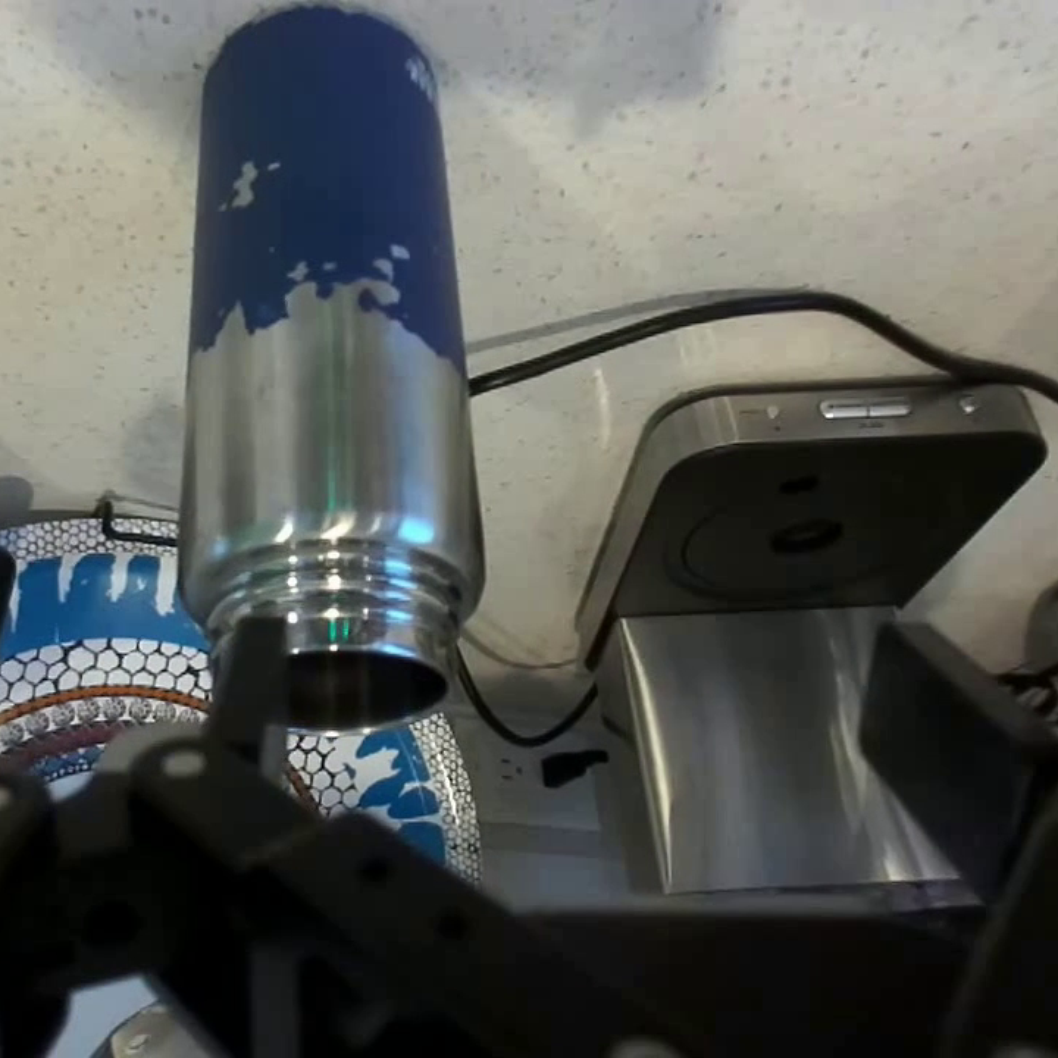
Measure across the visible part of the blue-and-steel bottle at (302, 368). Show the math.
Actual size ≈ 6.8 cm
Opposite edges: (187, 377), (464, 357)
Size in pixels = √((464 − 187)² + (377 − 357)²) = 278 px
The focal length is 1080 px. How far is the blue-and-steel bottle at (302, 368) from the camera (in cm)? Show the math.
Distance = focal length × actual size ÷ size in pixels = 1080 × 6.8 ÷ 278 = 26.4 cm
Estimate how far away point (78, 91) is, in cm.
33.4
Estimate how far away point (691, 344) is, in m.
0.46
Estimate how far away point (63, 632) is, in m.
0.56
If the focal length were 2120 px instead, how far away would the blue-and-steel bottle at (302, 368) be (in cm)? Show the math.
Distance = focal length × actual size ÷ size in pixels = 2120 × 6.8 ÷ 278 = 51.9 cm
